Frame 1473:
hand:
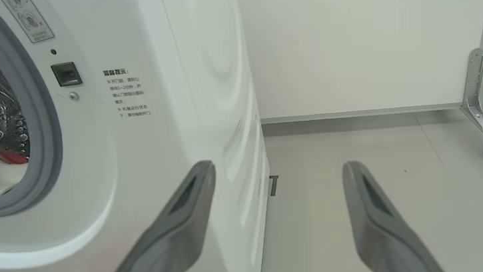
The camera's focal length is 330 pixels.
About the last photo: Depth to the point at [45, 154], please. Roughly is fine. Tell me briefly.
0.35 m or so.
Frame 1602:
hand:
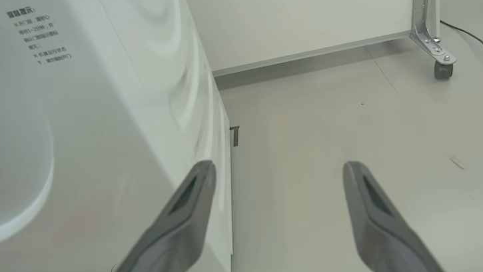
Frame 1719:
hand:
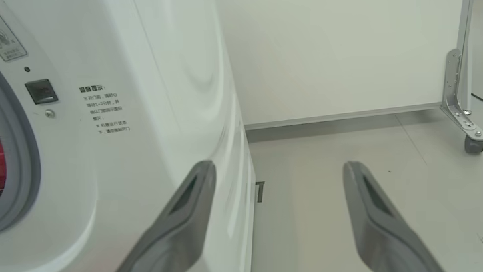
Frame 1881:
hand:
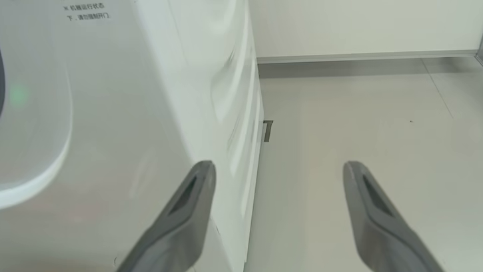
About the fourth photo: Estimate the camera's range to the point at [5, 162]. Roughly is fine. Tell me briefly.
About 0.35 m.
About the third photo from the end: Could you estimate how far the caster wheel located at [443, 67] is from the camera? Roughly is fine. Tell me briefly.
About 0.79 m from the camera.
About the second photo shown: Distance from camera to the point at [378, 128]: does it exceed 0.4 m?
yes
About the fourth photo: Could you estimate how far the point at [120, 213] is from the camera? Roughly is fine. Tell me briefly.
Roughly 0.36 m from the viewpoint.
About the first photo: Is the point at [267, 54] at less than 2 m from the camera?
yes
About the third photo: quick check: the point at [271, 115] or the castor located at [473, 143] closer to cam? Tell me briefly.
The castor located at [473, 143], it seems.
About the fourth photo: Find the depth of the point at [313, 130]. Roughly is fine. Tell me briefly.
Around 0.77 m.
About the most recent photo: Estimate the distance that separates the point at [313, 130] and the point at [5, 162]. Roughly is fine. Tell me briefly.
approx 0.59 m
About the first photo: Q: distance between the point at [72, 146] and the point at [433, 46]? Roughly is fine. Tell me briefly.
About 0.84 m.
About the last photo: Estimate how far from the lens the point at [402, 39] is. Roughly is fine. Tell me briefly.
It's roughly 0.81 m from the lens.
